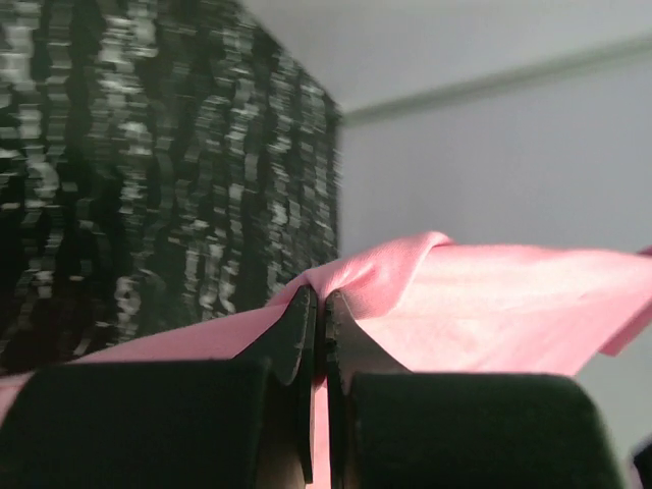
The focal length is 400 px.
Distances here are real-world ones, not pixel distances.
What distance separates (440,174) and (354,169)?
0.751 feet

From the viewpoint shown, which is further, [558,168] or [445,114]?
[445,114]

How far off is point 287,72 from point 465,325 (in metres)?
0.76

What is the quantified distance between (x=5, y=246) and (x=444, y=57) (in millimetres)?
827

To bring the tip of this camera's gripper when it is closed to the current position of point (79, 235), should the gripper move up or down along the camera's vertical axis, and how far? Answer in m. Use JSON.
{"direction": "up", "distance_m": 0.032}

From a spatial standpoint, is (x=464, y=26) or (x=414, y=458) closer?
(x=414, y=458)

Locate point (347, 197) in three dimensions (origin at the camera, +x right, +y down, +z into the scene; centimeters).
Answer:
(5.3, -13.2, 103.2)

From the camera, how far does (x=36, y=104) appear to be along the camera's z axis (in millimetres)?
388

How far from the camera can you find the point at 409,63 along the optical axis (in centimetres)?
85.7

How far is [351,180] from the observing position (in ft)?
3.44

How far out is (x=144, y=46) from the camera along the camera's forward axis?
0.51 meters

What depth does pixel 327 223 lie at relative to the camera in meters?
0.93

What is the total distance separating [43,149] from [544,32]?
848 mm

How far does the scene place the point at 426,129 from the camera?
984 millimetres

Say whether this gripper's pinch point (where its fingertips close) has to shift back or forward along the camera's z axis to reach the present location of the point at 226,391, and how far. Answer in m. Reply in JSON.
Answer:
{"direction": "back", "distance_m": 0.117}

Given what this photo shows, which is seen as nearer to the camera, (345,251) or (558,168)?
(558,168)

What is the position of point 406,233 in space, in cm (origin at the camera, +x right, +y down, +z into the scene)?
(19.3, -3.5, 96.6)

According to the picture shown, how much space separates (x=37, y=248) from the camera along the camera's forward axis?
380 mm

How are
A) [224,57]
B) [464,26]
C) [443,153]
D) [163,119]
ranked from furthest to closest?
1. [443,153]
2. [464,26]
3. [224,57]
4. [163,119]

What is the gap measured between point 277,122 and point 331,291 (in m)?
0.69

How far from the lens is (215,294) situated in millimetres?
590

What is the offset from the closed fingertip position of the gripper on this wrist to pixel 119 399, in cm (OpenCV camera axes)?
(-1.5, -0.7, -11.7)

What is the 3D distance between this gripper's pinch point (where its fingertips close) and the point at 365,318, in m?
0.02

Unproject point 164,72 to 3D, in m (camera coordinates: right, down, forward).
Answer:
(-0.221, -0.237, 0.533)

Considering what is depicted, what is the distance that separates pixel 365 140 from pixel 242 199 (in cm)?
50.7

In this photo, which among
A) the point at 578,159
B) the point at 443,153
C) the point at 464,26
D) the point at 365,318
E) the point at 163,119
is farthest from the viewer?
the point at 443,153

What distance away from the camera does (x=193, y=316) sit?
1.794ft
